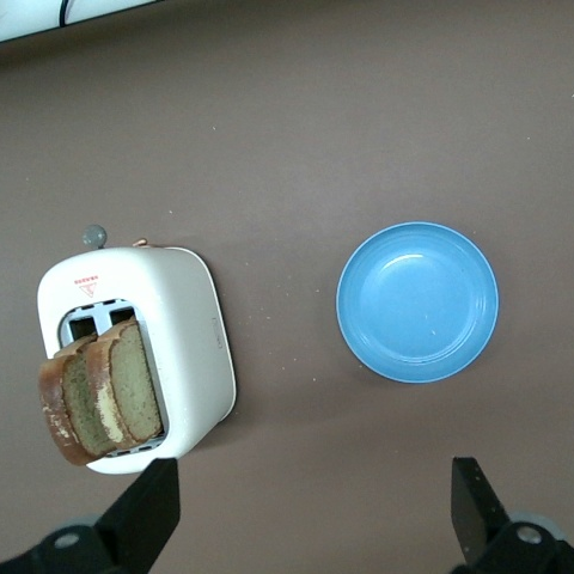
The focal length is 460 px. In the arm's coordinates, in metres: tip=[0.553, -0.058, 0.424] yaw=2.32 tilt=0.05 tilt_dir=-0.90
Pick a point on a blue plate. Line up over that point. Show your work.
Blue plate: at (417, 303)
Going straight down, the gripper lands at: (354, 312)
Offset right in the picture ~ 0.080 m
Offset up in the picture ~ 0.011 m
Picture right, in the arm's axes = (cos(yaw), sin(yaw)) = (cos(2.32), sin(2.32)) = (-0.681, 0.732)
Picture up, in the arm's axes = (-sin(yaw), cos(yaw)) = (-0.732, -0.681)
Move = offset right * picture right + offset up * picture up = 0.080 * (-0.681, 0.732) + 0.011 * (-0.732, -0.681) = (-0.063, 0.051) m
Goal = tip + move = (0.553, -0.058) + (-0.063, 0.051) = (0.490, -0.007) m
Length of the move = sqrt((-0.063)**2 + 0.051**2) = 0.081 m
Lined up before moving (within 0.02 m)? 0.081 >= 0.02, so no
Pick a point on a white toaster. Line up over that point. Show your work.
White toaster: at (193, 336)
Going straight down, the gripper lands at: (354, 312)
Offset right in the picture ~ -0.167 m
Offset up in the picture ~ -0.008 m
Picture right, in the arm's axes = (cos(yaw), sin(yaw)) = (cos(2.32), sin(2.32)) = (-0.681, 0.732)
Picture up, in the arm's axes = (-sin(yaw), cos(yaw)) = (-0.732, -0.681)
Move = offset right * picture right + offset up * picture up = -0.167 * (-0.681, 0.732) + (-0.008) * (-0.732, -0.681) = (0.120, -0.117) m
Goal = tip + move = (0.553, -0.058) + (0.120, -0.117) = (0.673, -0.175) m
Length of the move = sqrt(0.120**2 + (-0.117)**2) = 0.168 m
Lined up before moving (within 0.02 m)? 0.168 >= 0.02, so no
